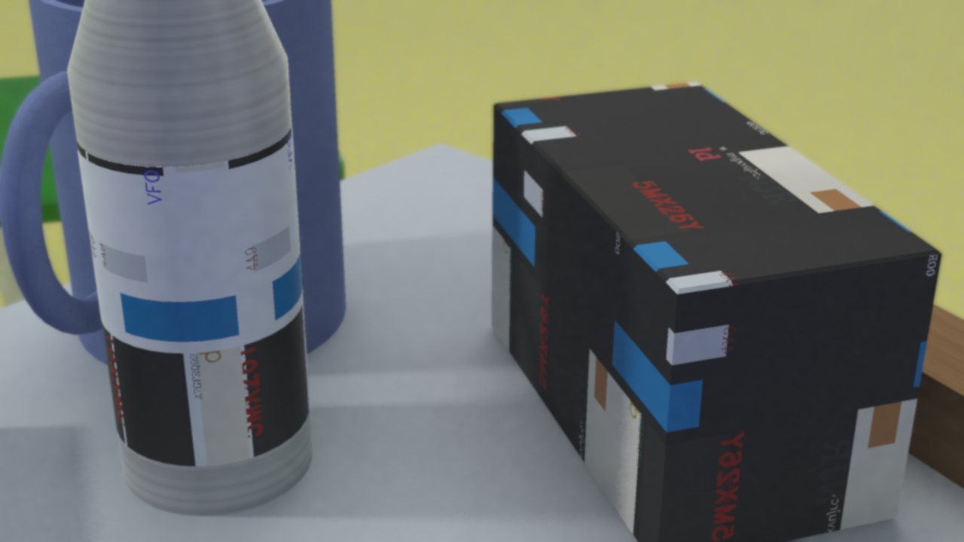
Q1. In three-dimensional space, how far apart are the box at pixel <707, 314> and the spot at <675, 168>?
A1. 0.066 m

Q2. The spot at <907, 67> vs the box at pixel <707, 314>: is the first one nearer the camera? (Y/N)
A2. N

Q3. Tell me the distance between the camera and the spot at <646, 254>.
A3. 0.300 m

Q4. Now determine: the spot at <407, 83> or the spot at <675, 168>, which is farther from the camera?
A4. the spot at <407, 83>

